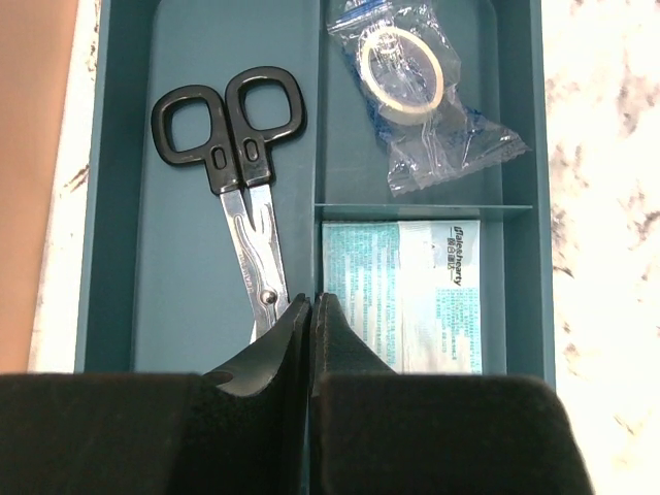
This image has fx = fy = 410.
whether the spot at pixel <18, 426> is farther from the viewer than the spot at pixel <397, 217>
no
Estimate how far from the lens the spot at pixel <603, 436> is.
roughly 15.6 centimetres
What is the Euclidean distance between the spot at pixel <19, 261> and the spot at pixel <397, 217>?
roughly 14.7 centimetres
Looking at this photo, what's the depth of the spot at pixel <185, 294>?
roughly 15.9 centimetres
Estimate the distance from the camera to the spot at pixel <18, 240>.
roughly 15.4 centimetres
